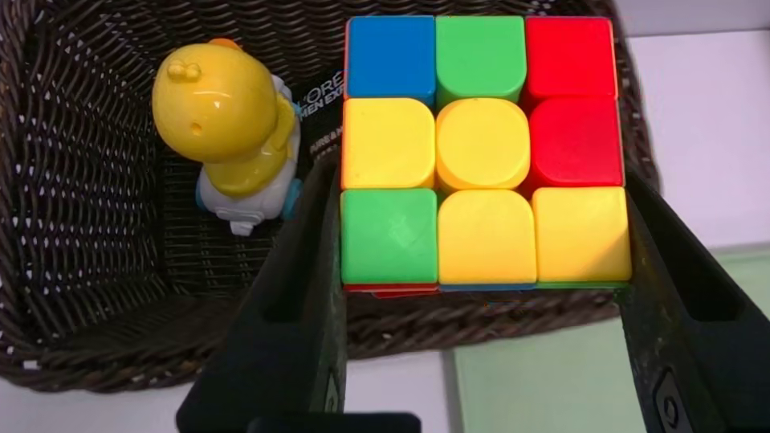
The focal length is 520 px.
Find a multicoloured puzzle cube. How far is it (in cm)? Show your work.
Position in the image: (482, 149)
Edge pixels: (343, 156), (621, 156)
Apparent span = 621 - 343 = 278 px
Physical span ≈ 5.9 cm
Distance from the camera = focal length · physical span / apparent span = 520 · 5.9 / 278 = 11.0 cm
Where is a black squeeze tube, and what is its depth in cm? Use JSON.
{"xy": [324, 110], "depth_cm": 29.5}
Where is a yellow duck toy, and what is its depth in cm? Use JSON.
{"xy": [228, 122], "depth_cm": 21.2}
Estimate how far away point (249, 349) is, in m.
0.077
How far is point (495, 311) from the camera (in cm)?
21.9
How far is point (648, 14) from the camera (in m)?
0.360
